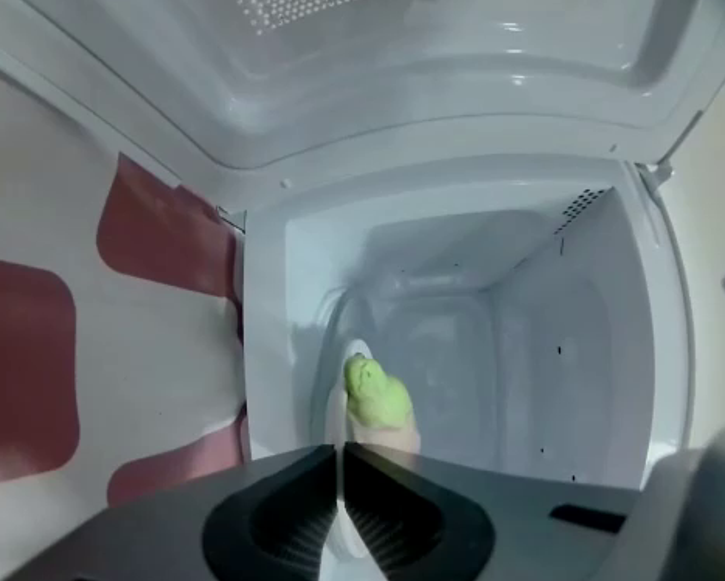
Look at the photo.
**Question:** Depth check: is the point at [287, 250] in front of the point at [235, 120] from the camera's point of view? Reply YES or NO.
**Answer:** NO

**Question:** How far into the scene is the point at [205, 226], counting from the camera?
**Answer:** 0.114 m

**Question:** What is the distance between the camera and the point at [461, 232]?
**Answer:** 0.200 m

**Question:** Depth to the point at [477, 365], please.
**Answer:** 0.319 m

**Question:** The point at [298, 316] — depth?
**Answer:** 0.118 m

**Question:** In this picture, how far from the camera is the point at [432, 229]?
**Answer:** 0.195 m

